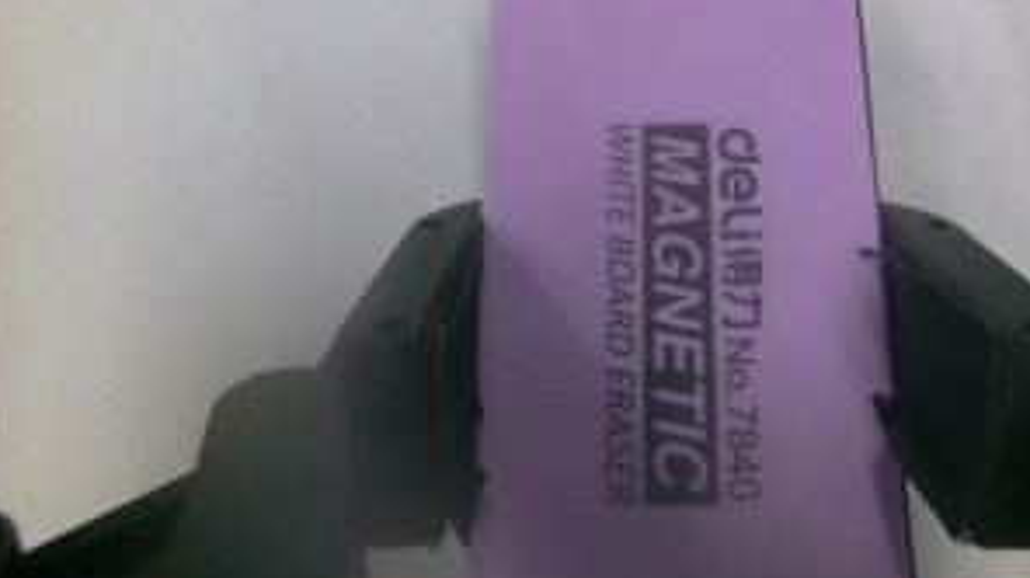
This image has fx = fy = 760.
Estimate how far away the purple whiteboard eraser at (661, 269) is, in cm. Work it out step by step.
Real size ~ 4.2 cm
Opposite edges: (485, 269), (878, 269)
Apparent size = 878 - 485 = 393 px
Distance from the camera = focal length * real size / apparent size = 760 * 4.2 / 393 = 8.1 cm
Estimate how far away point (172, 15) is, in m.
0.14
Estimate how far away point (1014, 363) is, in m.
0.07
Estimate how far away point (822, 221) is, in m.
0.08
